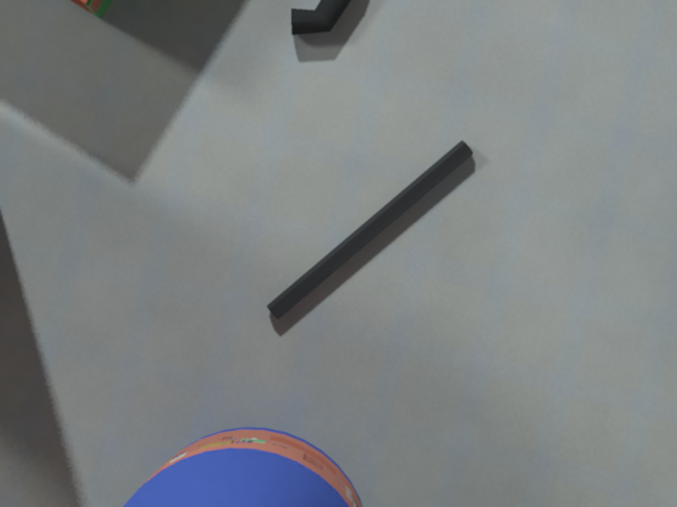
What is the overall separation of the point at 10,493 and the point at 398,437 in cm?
10.2

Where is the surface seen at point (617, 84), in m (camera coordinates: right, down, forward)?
(0.073, -0.044, 0.683)

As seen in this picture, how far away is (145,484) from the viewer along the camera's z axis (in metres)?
0.571

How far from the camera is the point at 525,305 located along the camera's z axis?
0.682m

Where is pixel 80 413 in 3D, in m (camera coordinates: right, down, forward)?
(-0.067, 0.042, 0.681)

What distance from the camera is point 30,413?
681mm

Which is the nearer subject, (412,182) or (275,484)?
(275,484)

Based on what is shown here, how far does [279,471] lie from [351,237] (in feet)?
0.404

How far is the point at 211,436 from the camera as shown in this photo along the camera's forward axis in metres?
0.661

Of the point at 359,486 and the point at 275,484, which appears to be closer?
the point at 275,484

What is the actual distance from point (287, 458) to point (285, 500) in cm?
2.6

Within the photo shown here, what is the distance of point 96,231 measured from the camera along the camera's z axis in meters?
0.682

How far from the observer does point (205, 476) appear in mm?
564

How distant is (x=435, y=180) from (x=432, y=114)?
18 millimetres

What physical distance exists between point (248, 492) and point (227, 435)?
8.8 cm

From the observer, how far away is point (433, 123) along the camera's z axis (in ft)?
2.240

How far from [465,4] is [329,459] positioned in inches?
4.87

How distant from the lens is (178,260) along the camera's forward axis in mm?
682

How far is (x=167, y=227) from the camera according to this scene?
2.238 ft

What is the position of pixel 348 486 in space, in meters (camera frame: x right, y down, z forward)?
(0.002, 0.057, 0.646)
